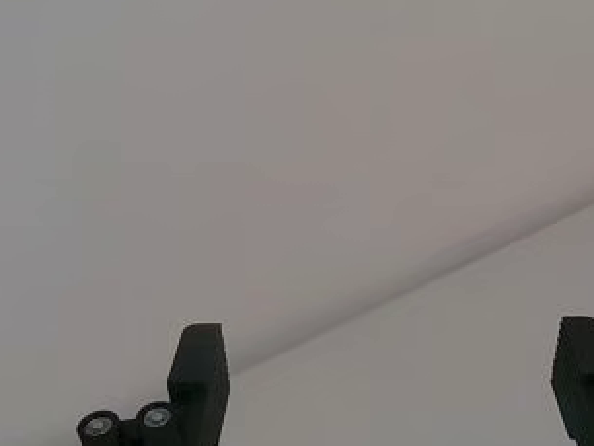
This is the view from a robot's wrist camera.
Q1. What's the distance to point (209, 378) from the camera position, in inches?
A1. 6.1 in

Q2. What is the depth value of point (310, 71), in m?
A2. 0.384 m

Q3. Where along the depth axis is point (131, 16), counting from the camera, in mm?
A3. 339 mm

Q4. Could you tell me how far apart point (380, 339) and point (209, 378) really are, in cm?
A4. 25.1 cm

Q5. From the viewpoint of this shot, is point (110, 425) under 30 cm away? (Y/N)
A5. Y

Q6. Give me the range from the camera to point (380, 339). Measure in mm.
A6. 396 mm

